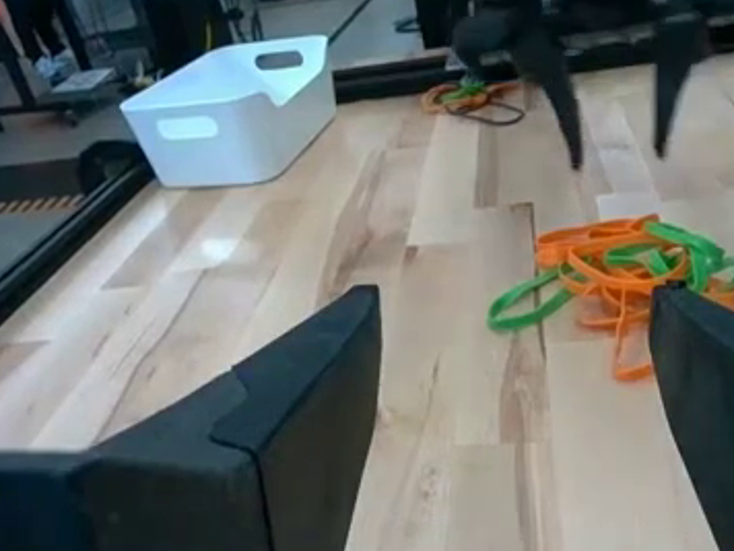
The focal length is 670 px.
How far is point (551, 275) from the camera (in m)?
0.394
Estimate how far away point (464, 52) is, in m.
0.425
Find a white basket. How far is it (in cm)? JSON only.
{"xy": [229, 118], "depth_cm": 55.2}
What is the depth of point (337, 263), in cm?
45.0
